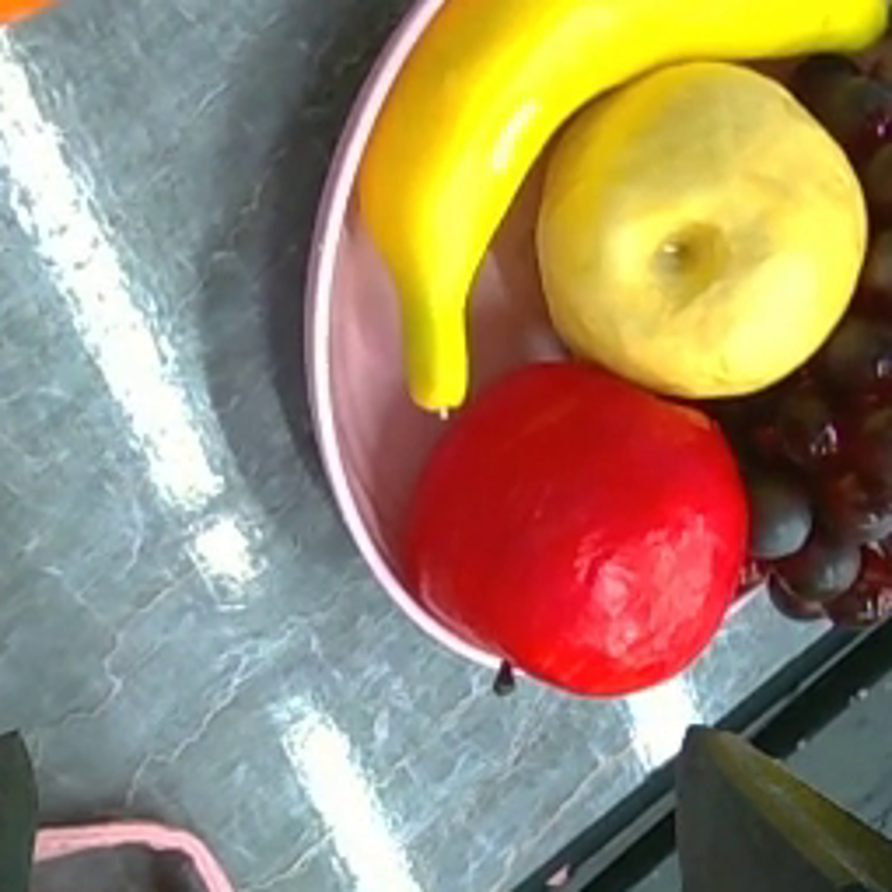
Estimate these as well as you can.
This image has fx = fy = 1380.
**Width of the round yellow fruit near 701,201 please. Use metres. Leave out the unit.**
0.069

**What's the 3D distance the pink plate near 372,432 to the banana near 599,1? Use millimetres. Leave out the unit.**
102

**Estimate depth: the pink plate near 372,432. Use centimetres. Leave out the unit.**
31.4

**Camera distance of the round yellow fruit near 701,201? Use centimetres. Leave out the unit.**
28.2

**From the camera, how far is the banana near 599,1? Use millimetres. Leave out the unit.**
280

